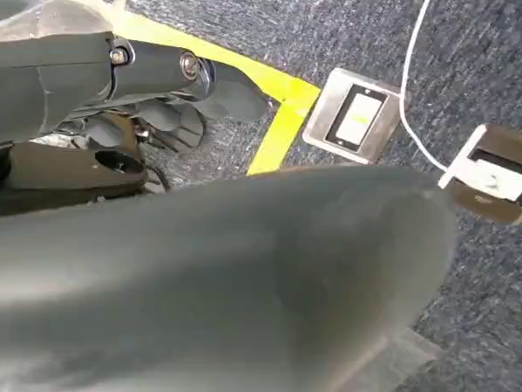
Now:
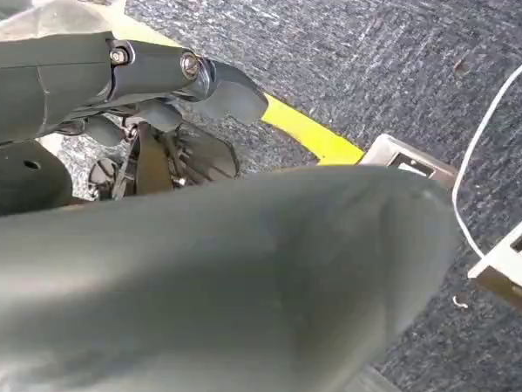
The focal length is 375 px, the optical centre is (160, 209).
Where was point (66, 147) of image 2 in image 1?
hidden
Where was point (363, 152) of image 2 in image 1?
[320, 89]
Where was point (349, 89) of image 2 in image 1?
[298, 30]
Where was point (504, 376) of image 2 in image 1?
[479, 284]
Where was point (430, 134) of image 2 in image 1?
[379, 60]
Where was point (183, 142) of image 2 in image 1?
hidden
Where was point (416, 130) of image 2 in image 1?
[366, 59]
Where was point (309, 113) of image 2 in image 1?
[264, 59]
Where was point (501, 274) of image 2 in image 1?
[464, 184]
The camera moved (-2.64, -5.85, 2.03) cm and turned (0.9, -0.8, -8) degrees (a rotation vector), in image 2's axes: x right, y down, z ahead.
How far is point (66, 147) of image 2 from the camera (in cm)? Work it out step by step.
In image 1: hidden, so can't triangulate
Depth ≈ 82.2 cm
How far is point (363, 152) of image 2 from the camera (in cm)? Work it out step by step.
In image 1: (320, 89)
Lens distortion: small
With the camera's turn undone = (320, 89) rotated by (-0.9, 0.8, 8) degrees = (340, 118)
Shift in y = 118 - 152 = -34 px
Pixels from centre = 118 - 209 = -91 px
Depth = (focal length * move down - pixels from centre * move ahead) / shift = (375 * (-5.85) - (-91) * 2.03) / (-34) = (-2193.75 - (-184.73)) / (-34) = -2009.02 / (-34) = 59.1 cm
